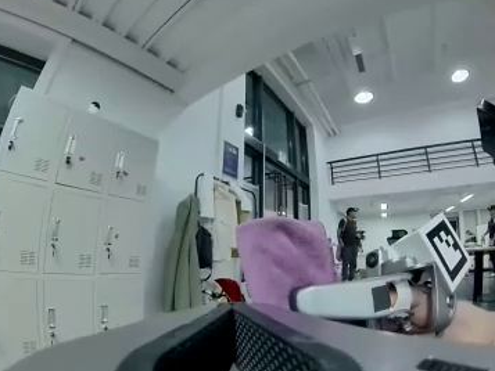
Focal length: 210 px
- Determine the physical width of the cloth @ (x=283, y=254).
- 59 mm
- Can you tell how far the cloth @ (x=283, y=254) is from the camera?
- 158 mm
